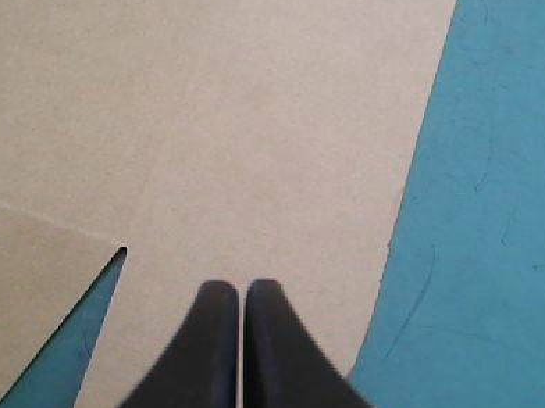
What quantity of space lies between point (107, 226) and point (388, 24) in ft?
0.417

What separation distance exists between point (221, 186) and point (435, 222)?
0.236 ft

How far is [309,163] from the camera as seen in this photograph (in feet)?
0.771

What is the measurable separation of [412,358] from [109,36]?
0.150 metres

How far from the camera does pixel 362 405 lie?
83mm

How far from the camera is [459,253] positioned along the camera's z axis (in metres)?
0.231

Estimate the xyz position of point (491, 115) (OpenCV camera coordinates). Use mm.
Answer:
(77, -32, 247)

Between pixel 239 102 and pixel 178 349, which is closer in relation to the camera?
pixel 178 349

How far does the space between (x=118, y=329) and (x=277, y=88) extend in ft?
0.323

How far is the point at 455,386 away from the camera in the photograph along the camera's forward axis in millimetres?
219

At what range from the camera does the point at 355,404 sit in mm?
84

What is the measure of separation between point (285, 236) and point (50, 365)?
0.083 metres

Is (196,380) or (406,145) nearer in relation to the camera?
(196,380)

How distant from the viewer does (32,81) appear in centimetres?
23.5

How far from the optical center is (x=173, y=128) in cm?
23.4

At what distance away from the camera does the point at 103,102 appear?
235 mm

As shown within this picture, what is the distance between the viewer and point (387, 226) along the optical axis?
0.231 meters

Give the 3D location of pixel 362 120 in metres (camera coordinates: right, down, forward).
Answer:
(0.031, -0.030, 0.242)

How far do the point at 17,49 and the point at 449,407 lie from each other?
0.609 feet

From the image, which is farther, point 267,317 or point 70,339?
point 70,339

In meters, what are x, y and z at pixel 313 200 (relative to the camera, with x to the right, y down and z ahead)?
(0.014, -0.001, 0.231)
